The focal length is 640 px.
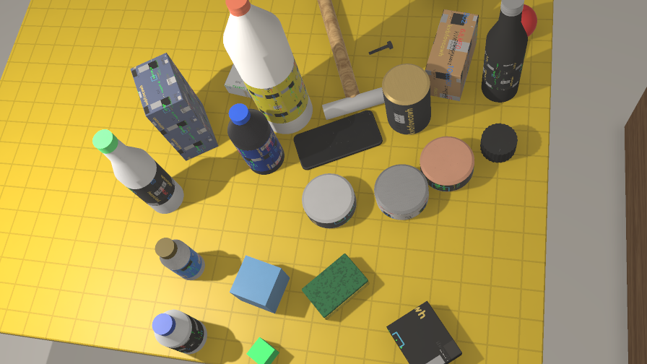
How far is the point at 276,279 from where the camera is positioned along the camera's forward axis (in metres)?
0.96

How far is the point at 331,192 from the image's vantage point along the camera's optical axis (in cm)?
102.2

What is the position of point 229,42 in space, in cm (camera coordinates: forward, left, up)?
(90.3, 13.3, 19.7)

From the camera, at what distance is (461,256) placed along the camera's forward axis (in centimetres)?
98.3

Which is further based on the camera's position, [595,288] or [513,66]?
[595,288]

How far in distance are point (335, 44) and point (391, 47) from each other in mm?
99

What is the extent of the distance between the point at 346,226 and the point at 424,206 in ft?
0.42

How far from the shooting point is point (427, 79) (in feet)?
3.24

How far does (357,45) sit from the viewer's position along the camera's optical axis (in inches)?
45.72

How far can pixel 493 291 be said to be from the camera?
0.95 m

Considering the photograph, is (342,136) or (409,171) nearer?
(409,171)

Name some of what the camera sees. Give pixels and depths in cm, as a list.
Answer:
- bottle (255, 139): 98.7 cm
- can (329, 201): 101.7 cm

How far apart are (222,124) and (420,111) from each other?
0.36 metres

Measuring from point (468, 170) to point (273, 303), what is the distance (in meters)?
0.36

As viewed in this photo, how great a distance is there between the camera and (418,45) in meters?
1.14

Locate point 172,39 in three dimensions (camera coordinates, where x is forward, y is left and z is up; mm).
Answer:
(1239, 291, 275)

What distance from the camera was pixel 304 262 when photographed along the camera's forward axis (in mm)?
1023

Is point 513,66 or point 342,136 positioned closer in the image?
point 513,66
